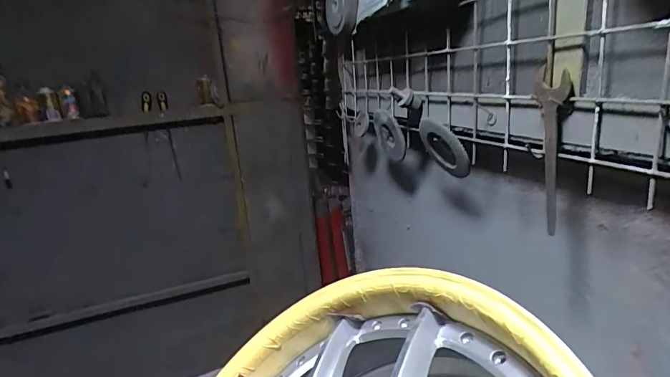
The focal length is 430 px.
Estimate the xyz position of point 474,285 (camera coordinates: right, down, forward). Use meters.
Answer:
(0.123, 0.086, 0.377)

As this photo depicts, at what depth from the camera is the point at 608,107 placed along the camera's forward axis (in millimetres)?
373

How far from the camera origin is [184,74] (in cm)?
123.7

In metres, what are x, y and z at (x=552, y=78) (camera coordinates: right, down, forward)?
(0.213, -0.108, 0.418)

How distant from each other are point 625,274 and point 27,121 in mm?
1364

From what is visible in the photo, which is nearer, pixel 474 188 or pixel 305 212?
pixel 474 188

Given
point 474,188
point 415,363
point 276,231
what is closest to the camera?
point 415,363

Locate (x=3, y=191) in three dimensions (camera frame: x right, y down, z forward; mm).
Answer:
(-926, 9, 1190)

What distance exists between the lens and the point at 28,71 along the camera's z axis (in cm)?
112.5

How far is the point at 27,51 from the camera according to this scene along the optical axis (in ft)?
3.634

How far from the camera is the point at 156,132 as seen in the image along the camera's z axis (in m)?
1.305

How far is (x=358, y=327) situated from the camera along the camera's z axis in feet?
1.677

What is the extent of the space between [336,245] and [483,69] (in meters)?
1.126

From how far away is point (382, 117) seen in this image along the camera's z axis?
0.737 metres

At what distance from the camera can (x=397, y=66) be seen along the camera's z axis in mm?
742

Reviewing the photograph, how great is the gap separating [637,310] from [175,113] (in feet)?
4.062

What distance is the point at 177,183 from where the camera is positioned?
139.3 cm

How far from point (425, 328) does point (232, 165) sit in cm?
108.0

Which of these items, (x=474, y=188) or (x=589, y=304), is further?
(x=474, y=188)

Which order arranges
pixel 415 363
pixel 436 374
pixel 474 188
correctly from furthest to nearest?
pixel 474 188, pixel 436 374, pixel 415 363

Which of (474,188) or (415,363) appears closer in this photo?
(415,363)

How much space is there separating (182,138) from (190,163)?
0.273ft

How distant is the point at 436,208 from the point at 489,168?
0.571 feet
